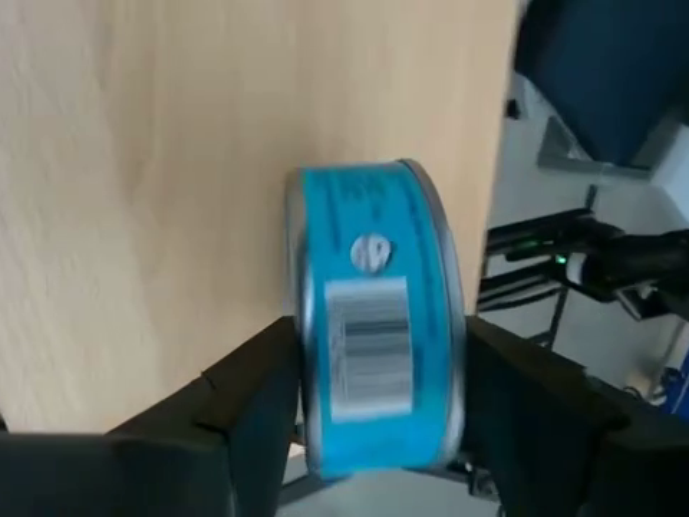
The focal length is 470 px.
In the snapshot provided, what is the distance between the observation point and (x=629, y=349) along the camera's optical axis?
284.3 cm

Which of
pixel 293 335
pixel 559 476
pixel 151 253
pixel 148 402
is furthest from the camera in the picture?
pixel 148 402

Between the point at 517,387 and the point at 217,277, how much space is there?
0.357 ft

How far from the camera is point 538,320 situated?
88.74 inches

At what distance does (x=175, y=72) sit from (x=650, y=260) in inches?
16.49

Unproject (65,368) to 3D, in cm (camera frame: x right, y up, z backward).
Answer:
(-8.9, -3.5, -14.5)

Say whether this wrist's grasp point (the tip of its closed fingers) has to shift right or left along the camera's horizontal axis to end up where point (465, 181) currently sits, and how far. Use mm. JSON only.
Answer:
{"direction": "right", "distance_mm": 44}

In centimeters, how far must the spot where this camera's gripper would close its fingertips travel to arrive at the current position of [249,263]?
6.9

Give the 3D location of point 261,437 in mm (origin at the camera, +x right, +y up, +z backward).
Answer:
(-13, -28, -72)

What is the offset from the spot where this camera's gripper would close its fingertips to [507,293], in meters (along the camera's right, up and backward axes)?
(0.158, -0.016, -0.366)

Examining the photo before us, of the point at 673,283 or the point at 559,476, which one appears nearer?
the point at 559,476

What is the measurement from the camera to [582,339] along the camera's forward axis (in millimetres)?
2482

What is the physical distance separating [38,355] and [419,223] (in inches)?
4.83

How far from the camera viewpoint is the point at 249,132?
14.4 centimetres

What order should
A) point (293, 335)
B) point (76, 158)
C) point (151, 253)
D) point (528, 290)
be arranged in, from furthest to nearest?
point (528, 290), point (151, 253), point (76, 158), point (293, 335)

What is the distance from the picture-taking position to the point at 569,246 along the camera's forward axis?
1.527 feet

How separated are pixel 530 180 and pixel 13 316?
1606mm

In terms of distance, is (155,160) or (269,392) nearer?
(269,392)

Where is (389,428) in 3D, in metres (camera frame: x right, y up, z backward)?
(0.009, -0.034, -0.092)

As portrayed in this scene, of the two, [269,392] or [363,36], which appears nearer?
[269,392]

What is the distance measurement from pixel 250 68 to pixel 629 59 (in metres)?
0.895

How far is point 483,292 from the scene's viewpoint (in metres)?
0.461

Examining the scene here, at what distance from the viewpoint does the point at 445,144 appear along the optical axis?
18.6cm

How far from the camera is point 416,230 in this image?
98 millimetres

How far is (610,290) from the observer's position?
1.413 ft

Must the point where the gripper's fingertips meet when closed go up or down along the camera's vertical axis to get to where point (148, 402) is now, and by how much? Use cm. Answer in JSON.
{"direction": "down", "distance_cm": 3.1}

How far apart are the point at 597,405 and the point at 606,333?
2.938 m
